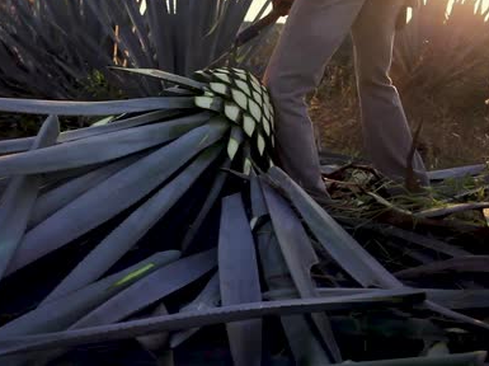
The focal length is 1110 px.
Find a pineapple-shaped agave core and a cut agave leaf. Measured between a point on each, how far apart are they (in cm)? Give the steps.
Pineapple-shaped agave core: at (240, 109), depth ≈ 400.9 cm
Cut agave leaf: at (33, 102), depth ≈ 380.7 cm
Gap across the image ≈ 72.3 cm
Depth gap = 400.9 − 380.7 = 20.2 cm
Straight-line distance = √(gap across the image² + depth gap²) = √(72.3² + 20.2²) = 75.1 cm
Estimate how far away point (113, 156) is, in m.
3.73
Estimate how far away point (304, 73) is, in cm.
487.5
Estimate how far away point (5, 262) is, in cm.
342.7
